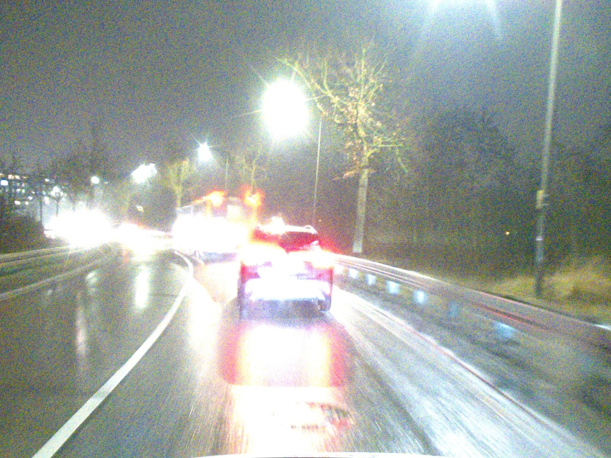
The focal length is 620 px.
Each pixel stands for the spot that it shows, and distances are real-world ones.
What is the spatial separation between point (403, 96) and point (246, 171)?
75.8ft

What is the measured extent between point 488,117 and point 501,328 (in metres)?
41.1

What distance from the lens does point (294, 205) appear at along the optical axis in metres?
10.5

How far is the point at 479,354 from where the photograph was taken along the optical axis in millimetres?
7281

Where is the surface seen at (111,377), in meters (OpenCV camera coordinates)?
(-1.98, 1.45, 6.29)

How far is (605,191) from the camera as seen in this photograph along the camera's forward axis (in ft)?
82.7

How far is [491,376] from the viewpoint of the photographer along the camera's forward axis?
6496 mm

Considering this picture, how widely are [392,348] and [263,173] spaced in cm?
3629

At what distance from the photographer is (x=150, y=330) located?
30.4 feet

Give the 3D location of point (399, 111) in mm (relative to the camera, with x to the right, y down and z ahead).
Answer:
(2887, -3432, 18944)

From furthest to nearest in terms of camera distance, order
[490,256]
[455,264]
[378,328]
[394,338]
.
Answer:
[455,264]
[490,256]
[378,328]
[394,338]

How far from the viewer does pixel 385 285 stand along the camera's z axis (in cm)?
1678

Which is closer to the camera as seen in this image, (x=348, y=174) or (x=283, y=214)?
(x=283, y=214)

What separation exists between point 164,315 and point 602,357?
7.56 metres

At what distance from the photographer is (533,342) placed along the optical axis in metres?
8.03

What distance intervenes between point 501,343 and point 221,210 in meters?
21.7

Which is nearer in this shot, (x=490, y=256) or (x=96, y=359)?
(x=96, y=359)

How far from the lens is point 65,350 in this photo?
7.58 meters

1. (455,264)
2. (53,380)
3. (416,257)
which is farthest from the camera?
(416,257)

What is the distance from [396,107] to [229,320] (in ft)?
43.4

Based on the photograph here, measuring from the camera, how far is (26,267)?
59.9ft

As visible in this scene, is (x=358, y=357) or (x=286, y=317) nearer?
(x=358, y=357)

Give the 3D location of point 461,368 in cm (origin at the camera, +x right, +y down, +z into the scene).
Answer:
(175, 150, 697)
